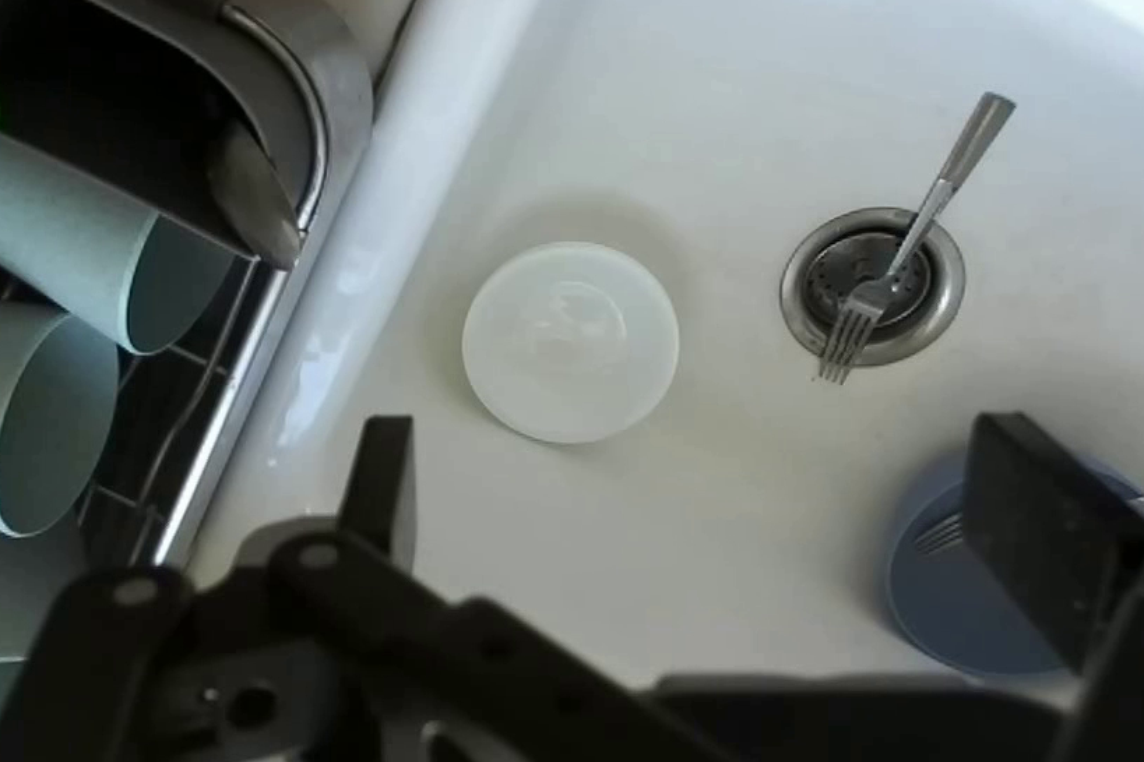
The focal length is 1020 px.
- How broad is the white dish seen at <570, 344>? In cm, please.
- 13.8 cm
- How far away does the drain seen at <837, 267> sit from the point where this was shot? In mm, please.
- 658 mm
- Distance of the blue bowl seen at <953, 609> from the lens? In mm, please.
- 688 mm
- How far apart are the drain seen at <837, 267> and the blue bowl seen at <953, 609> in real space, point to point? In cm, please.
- 24.6 cm
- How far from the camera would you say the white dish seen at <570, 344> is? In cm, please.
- 65.5 cm
